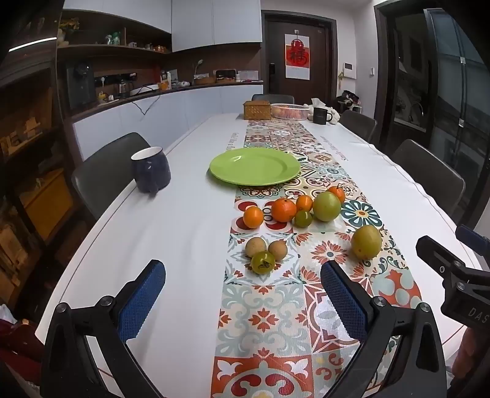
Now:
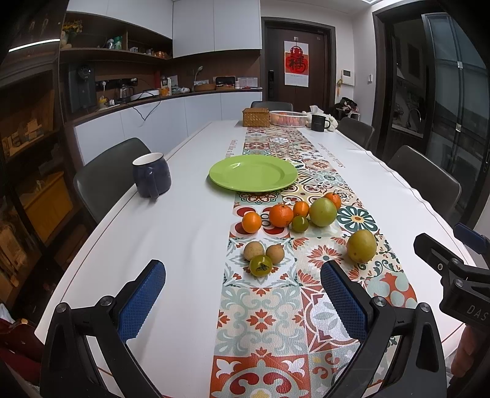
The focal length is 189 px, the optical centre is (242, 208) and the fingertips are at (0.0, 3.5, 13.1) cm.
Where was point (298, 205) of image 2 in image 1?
[301, 199]
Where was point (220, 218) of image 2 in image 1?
[221, 213]
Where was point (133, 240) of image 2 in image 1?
[132, 237]
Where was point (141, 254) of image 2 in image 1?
[139, 251]
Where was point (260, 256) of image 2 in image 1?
[262, 253]
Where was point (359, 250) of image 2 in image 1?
[364, 246]
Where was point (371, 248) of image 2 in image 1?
[375, 244]
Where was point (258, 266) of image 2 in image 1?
[261, 263]
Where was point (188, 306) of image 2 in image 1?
[188, 305]
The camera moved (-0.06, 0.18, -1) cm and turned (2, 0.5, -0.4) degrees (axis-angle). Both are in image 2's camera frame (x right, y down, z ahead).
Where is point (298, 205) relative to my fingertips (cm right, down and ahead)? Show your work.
Same point in image 1: (301, 199)
Lens distortion: small
With the camera's turn undone = (301, 199) rotated by (-2, -0.5, 0.4) degrees = (299, 206)
Shift in x = 299 − 298 = 1 px, too small to triangulate
Depth ≈ 32.2 cm
Right of the camera ≈ 9.8 cm
Down from the camera ≈ -0.4 cm
Offset = (right, down, depth) − fingertips = (9.8, -0.4, 32.2) − (0.0, 3.5, 13.1) = (9.8, -3.9, 19.1) cm
Between the fingers? no
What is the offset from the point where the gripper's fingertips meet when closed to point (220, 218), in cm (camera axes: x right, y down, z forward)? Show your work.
Same point in image 1: (221, 213)
Lens distortion: small
With the camera's turn undone = (221, 213) rotated by (-2, -0.5, 0.4) degrees = (219, 219)
Shift in x = 219 − 220 = -1 px, too small to triangulate
Depth ≈ 33.9 cm
Right of the camera = (x − centre x) × depth ÷ focal length = (220 − 242) × 33.9 ÷ 189 = -3.9 cm
Down from the camera = (y − centre y) × depth ÷ focal length = (218 − 208) × 33.9 ÷ 189 = 1.8 cm
Offset = (right, down, depth) − fingertips = (-3.9, 1.8, 33.9) − (0.0, 3.5, 13.1) = (-3.9, -1.7, 20.8) cm
Between the fingers? no
